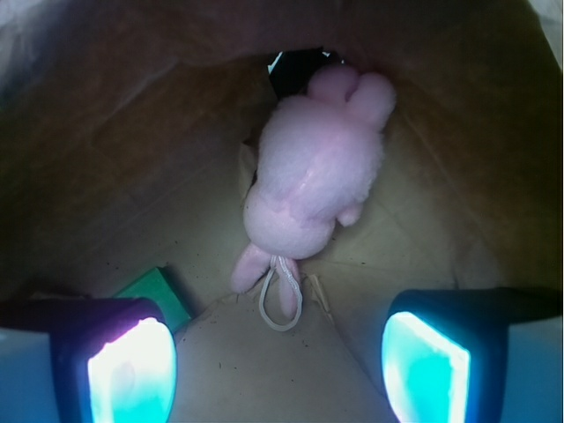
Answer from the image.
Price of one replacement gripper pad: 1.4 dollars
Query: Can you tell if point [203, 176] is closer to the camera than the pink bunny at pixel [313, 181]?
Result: No.
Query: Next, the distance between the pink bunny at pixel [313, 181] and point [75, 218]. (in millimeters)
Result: Close to 119 mm.
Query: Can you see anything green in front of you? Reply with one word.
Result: Yes
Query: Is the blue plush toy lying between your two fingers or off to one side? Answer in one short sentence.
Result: The plush toy is pink, not blue, and it lies ahead, between your two fingers.
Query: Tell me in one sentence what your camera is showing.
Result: A pink plush toy with a white loop of string lies on a brownish surface near a green block-like object and a dark object, with two glowing gripper fingers at the bottom edge.
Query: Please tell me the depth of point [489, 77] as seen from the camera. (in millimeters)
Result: Roughly 74 mm.
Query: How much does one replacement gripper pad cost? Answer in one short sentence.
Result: One replacement gripper pad costs 1.4 dollars.
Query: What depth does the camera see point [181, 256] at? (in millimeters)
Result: 147 mm, roughly.
